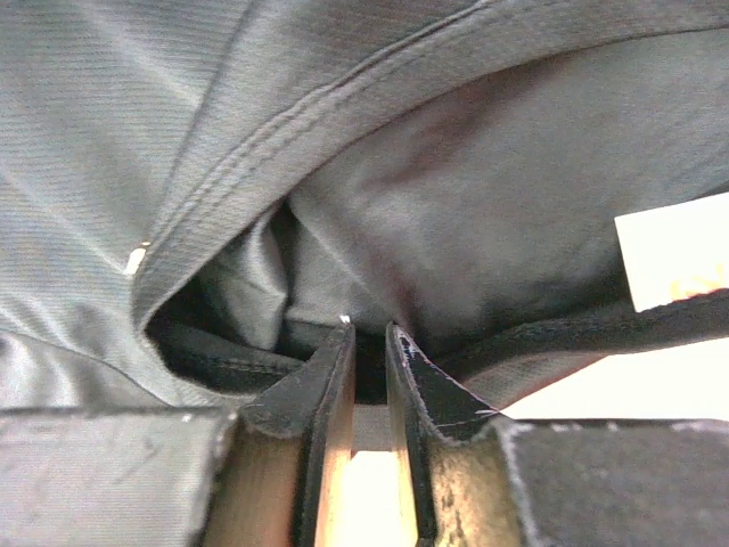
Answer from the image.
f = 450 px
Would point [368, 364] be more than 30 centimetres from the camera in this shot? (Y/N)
N
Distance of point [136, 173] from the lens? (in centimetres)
about 12.9 centimetres
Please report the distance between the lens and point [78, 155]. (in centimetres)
about 12.9 centimetres
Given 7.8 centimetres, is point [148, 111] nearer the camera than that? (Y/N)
N
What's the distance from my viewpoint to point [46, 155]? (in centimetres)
about 13.1 centimetres
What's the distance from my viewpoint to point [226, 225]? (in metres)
about 0.104 metres
